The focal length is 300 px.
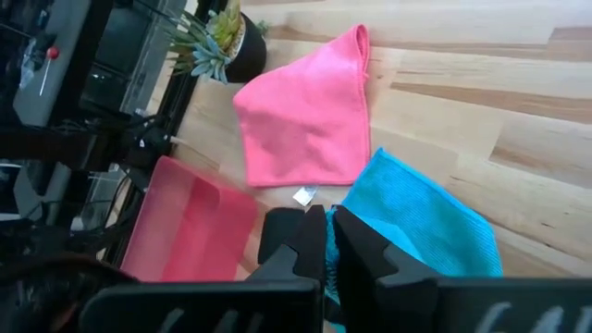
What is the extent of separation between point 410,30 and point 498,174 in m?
0.175

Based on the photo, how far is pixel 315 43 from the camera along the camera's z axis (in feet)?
1.318

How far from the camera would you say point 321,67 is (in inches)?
13.69

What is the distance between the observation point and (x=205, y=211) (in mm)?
470

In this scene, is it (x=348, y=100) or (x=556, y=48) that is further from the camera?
(x=348, y=100)

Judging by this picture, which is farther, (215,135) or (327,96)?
(215,135)

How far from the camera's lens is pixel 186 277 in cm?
46.5

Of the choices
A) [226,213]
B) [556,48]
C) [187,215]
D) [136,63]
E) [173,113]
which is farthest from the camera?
[136,63]

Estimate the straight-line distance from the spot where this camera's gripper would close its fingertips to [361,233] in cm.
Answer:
2.9

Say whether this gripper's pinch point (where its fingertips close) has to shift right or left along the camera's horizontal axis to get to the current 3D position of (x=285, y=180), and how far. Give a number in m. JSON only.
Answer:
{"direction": "left", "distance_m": 0.030}

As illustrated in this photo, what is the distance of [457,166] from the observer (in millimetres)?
259

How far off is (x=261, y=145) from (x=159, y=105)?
13.90 inches

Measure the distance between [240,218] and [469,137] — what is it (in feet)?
0.884

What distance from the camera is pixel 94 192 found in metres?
0.765

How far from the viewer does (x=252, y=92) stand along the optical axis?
0.391 metres

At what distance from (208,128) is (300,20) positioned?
9.13 inches

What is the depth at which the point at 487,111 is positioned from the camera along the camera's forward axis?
25.3 cm

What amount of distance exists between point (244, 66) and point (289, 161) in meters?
0.160

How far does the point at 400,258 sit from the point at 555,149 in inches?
8.99

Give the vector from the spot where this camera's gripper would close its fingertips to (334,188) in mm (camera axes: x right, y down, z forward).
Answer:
(26, 4, 224)

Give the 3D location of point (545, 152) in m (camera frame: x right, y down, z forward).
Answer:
(0.183, -0.012, 0.223)

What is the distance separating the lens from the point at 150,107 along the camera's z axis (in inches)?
26.85

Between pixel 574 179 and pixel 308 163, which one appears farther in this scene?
pixel 308 163

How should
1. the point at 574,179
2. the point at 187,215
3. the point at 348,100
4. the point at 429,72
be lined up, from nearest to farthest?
the point at 574,179 → the point at 429,72 → the point at 348,100 → the point at 187,215

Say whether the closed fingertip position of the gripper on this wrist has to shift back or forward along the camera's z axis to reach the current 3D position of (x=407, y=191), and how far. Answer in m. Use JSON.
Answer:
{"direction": "forward", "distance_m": 0.163}

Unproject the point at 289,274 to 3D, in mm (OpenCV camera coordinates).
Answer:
(-2, 21, 60)

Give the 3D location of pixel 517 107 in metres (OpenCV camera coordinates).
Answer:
(0.175, -0.049, 0.240)
